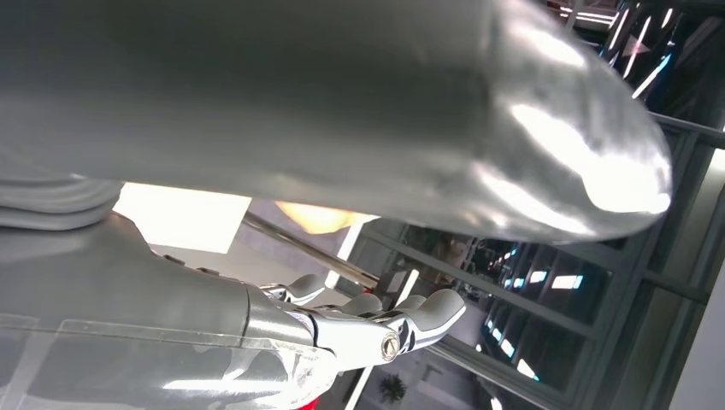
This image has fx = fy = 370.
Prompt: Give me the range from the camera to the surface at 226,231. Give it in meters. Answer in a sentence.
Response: The surface at 226,231 sits about 0.640 m away.

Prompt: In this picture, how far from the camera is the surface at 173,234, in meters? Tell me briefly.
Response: Roughly 0.556 m.

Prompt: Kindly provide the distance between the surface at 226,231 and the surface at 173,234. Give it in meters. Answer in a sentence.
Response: I'd say 0.097 m.

